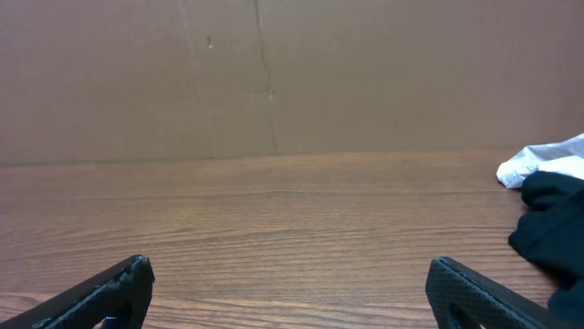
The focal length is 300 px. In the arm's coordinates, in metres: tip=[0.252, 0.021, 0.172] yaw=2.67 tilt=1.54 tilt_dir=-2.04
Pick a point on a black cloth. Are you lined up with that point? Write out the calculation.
Black cloth: pixel (546, 238)
Where the gripper would land if lowered vertically: below the picture
Error right in the picture ≈ 0.262 m
Error up in the picture ≈ 0.183 m
Picture right, in the arm's axes = (cos(yaw), sin(yaw)) = (cos(2.67), sin(2.67)) = (-0.891, 0.454)
Picture up, in the arm's axes = (-sin(yaw), cos(yaw)) = (-0.454, -0.891)
Move = error right · picture right + error up · picture up = 0.262 · (-0.891, 0.454) + 0.183 · (-0.454, -0.891) = (-0.317, -0.044) m
Target = tip + move = (0.252, 0.021) + (-0.317, -0.044) = (-0.065, -0.023) m
Length of the move = √((-0.317)² + (-0.044)²) = 0.320 m
Lined up (within 0.02 m)? 0.320 ≥ 0.02, so no
